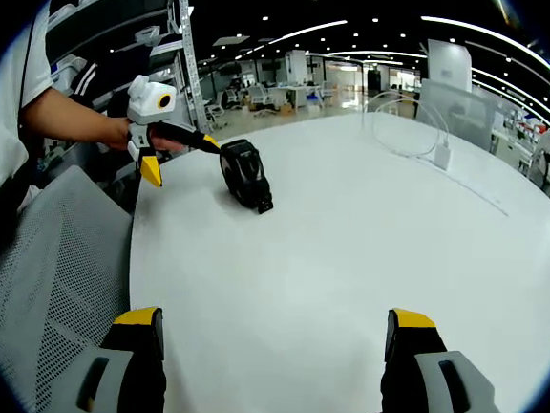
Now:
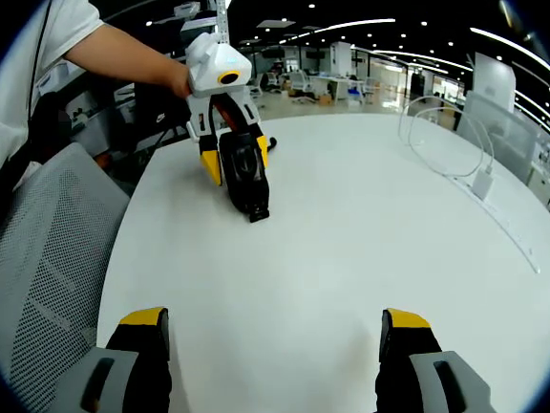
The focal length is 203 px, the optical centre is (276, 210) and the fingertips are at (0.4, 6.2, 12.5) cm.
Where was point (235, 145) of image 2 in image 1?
[238, 151]
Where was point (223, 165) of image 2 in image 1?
[228, 170]
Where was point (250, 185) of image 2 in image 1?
[254, 184]
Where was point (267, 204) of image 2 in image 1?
[271, 197]
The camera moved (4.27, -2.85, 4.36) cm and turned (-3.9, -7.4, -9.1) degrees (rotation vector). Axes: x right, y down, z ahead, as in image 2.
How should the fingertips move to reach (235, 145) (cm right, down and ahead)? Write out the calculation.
In image 1: (238, 151)
Lens distortion: small
Corrected for the turn = (238, 151) rotated by (3.9, 7.4, 9.1) degrees = (275, 133)
Parallax in x = 275 - 235 = 40 px
Pixels from centre = 275 - 276 = -1 px
Depth = (focal length · move right - pixels from centre · move ahead) / parallax = (203 · 4.27 - (-1) · 4.36) / 40 = (866.81 - (-4.36)) / 40 = 871.17 / 40 = 21.8 cm
Right of the camera ≈ -4.7 cm
Down from the camera ≈ -7.4 cm
Offset = (right, down, depth) - fingertips = (-4.7, -7.4, 21.8) - (0.4, 6.2, 12.5) = (-5.1, -13.6, 9.3) cm
Would the fingertips close on that exact spot? no
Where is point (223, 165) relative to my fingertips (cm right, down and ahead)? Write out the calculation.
In image 1: (228, 170)
Lens distortion: small
Corrected for the turn = (228, 170) rotated by (3.9, 7.4, 9.1) degrees = (262, 151)
Parallax in x = 262 - 223 = 39 px
Pixels from centre = 262 - 276 = -14 px
Depth = (focal length · move right - pixels from centre · move ahead) / parallax = (203 · 4.27 - (-14) · 4.36) / 39 = (866.81 - (-61.04)) / 39 = 927.85 / 39 = 23.8 cm
Right of the camera ≈ -6.4 cm
Down from the camera ≈ -5.5 cm
Offset = (right, down, depth) - fingertips = (-6.4, -5.5, 23.8) - (0.4, 6.2, 12.5) = (-6.8, -11.7, 11.3) cm
Would the fingertips close on that exact spot? no
